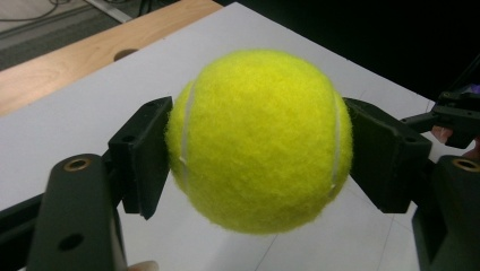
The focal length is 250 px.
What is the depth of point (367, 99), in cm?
37.6
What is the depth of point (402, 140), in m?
0.075
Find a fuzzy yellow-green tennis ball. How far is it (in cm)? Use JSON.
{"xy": [257, 138], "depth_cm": 7.2}
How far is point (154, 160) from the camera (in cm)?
8.6
